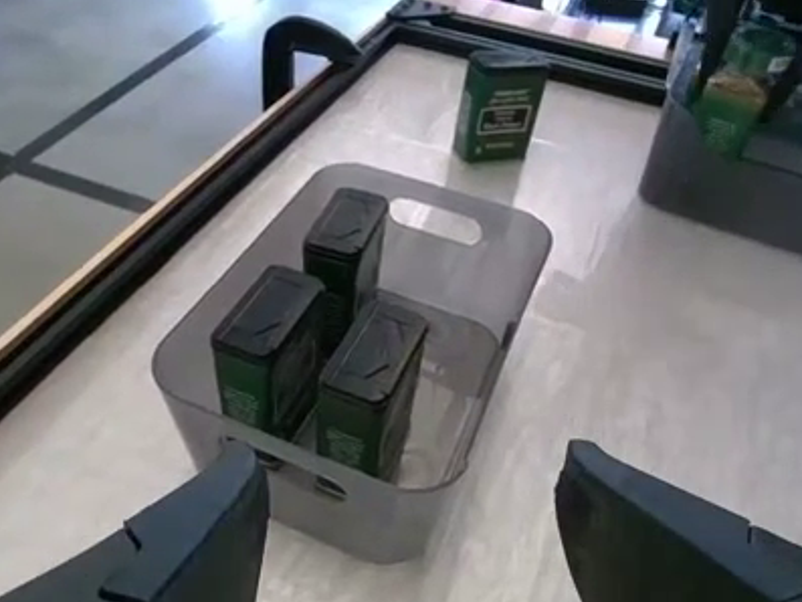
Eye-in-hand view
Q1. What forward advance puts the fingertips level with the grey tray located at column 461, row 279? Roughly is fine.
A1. 30 centimetres

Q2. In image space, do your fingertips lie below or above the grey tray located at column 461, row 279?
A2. below

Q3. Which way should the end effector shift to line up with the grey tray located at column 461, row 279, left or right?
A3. right

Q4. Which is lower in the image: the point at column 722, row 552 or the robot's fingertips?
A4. the point at column 722, row 552

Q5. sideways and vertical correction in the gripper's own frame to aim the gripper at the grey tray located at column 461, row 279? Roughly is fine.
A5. right 6 centimetres / down 3 centimetres

